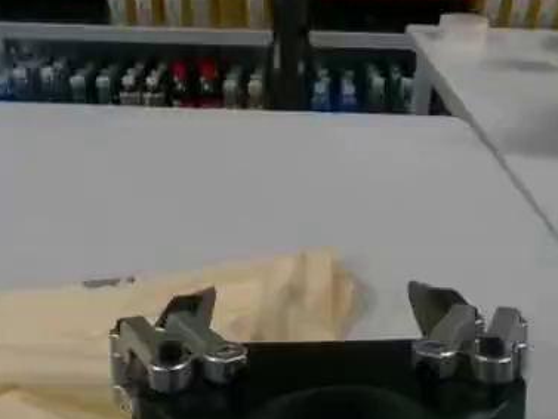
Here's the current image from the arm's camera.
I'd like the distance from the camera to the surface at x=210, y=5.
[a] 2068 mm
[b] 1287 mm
[b]
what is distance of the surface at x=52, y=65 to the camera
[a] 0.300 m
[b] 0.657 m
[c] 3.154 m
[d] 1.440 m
[d]
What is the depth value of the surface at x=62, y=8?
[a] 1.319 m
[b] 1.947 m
[a]
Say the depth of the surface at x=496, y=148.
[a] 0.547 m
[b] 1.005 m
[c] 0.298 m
[a]
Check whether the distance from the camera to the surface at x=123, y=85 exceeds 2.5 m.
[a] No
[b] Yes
[a]
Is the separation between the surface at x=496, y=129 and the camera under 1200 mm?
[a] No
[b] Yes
[b]
